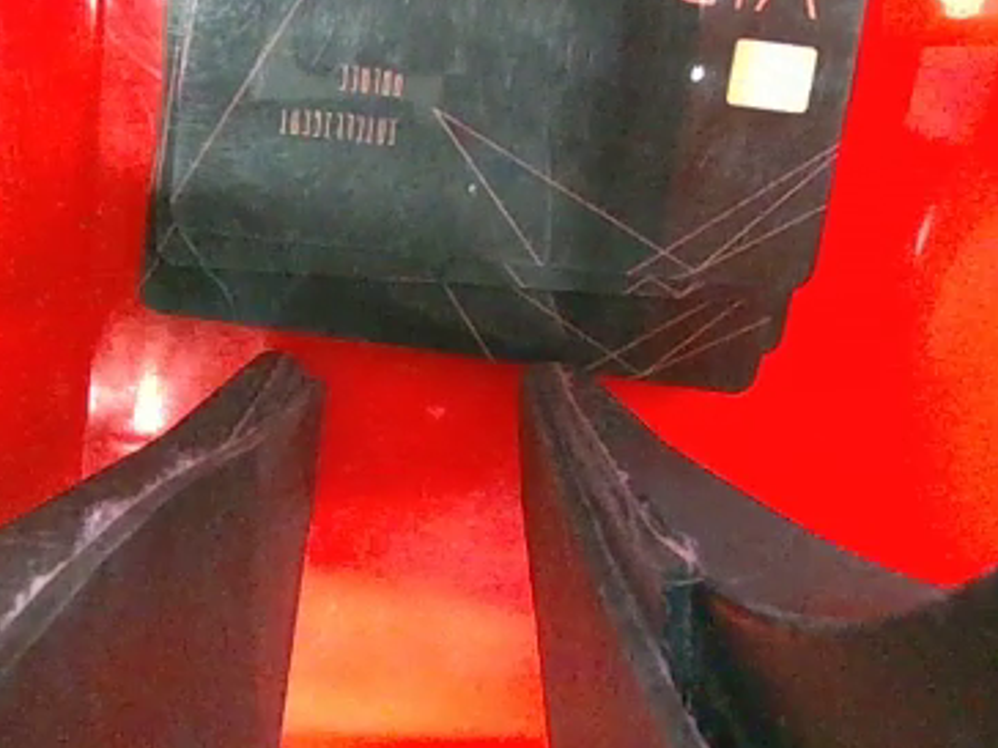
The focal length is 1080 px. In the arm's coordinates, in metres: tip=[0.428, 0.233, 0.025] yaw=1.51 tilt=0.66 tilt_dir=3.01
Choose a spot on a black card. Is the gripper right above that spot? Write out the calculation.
Black card: pixel (511, 61)
Where the gripper would land: (415, 374)
Offset right in the picture ≈ 0.011 m
Offset up in the picture ≈ 0.044 m
Picture right, in the arm's axes = (cos(yaw), sin(yaw)) = (cos(1.51), sin(1.51)) = (0.061, 0.998)
Picture up, in the arm's axes = (-sin(yaw), cos(yaw)) = (-0.998, 0.061)
Move = offset right × picture right + offset up × picture up = 0.011 × (0.061, 0.998) + 0.044 × (-0.998, 0.061) = (-0.043, 0.014) m
New position = tip + move = (0.428, 0.233) + (-0.043, 0.014) = (0.385, 0.247) m
Length of the move = √((-0.043)² + 0.014²) = 0.045 m
Lined up (within 0.02 m)? 0.045 ≥ 0.02, so no
